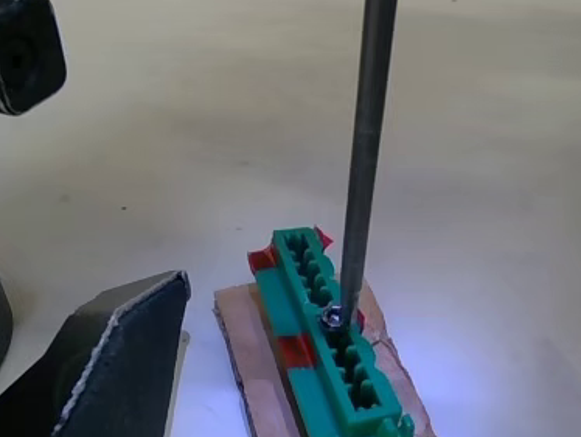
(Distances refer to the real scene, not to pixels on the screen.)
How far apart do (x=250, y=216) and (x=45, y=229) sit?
0.04m

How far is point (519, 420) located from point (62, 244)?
0.10 metres

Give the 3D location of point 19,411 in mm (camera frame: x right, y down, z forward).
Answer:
(-27, 20, 63)

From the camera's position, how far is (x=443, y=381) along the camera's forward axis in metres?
0.10

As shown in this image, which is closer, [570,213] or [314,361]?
[314,361]

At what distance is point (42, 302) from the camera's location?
12.3cm

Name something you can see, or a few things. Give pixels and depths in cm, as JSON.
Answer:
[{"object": "green-and-tan block", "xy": [331, 383], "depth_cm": 8.9}]

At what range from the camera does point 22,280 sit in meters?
0.13

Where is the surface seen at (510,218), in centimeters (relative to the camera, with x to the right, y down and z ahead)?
(5.3, 0.0, 14.4)

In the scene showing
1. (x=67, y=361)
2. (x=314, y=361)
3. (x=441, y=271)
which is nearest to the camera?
(x=67, y=361)

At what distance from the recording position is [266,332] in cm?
11.3

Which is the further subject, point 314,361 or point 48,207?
point 48,207

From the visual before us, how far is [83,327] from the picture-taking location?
7.7 cm

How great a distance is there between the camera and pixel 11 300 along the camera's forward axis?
12.5cm

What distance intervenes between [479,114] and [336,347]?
4.60 inches

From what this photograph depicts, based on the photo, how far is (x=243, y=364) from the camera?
4.22 inches

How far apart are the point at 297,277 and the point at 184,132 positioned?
0.272 feet

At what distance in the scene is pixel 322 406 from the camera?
3.60 inches
